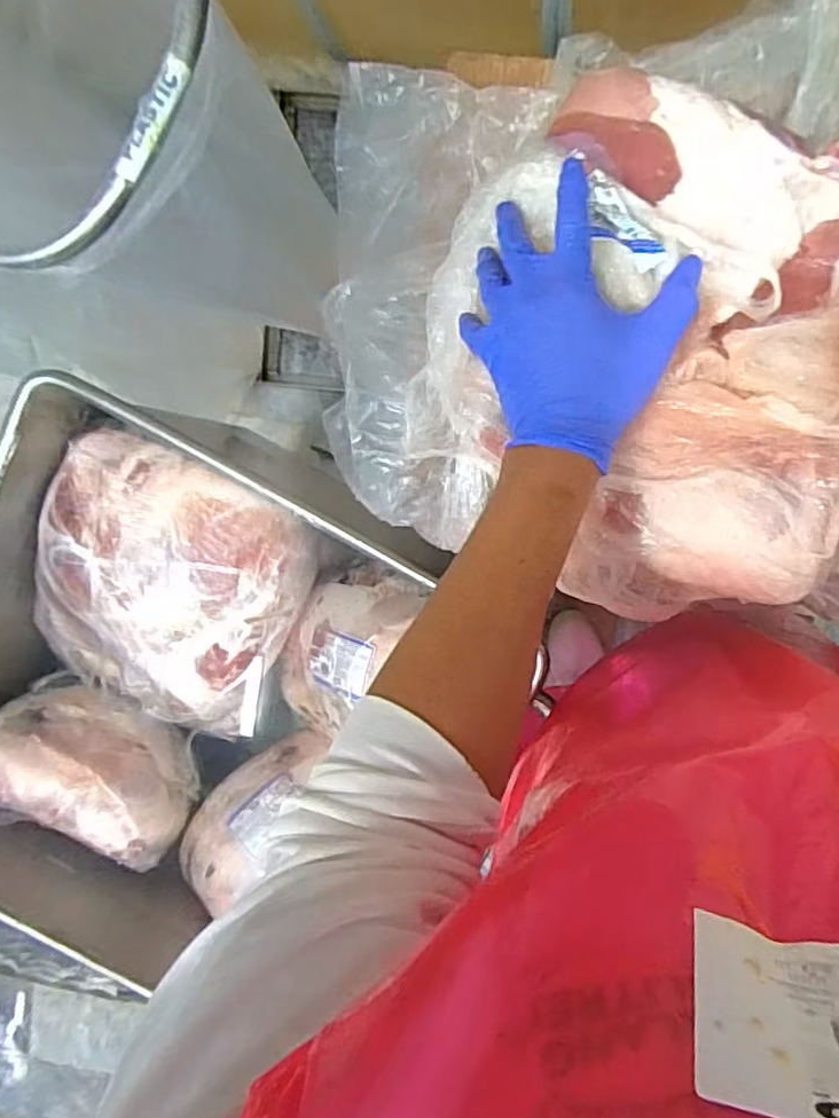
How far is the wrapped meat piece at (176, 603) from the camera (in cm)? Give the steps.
Edges: (40, 513), (299, 619)
Physical span ≈ 36.7 cm
Span in pixels = sqrt((299 - 40)^2 + (619 - 513)^2) = 280 px
Focal length ≈ 680 px
Distance = focal length * physical span / span in pixels = 680 * 36.7 / 280 = 89.1 cm
